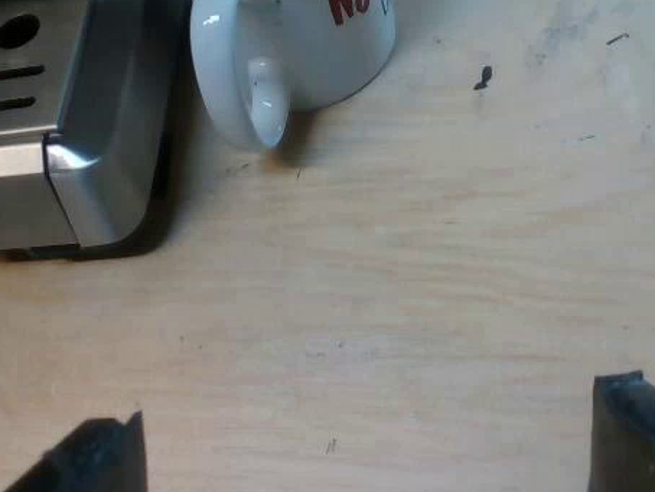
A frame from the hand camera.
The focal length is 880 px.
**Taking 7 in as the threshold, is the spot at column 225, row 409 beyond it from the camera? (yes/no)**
yes

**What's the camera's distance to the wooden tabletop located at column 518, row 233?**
The distance between the lens and the wooden tabletop located at column 518, row 233 is 319 mm.

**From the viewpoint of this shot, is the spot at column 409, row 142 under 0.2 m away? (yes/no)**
no

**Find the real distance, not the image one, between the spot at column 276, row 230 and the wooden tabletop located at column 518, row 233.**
The direct distance between the spot at column 276, row 230 and the wooden tabletop located at column 518, row 233 works out to 93 mm.

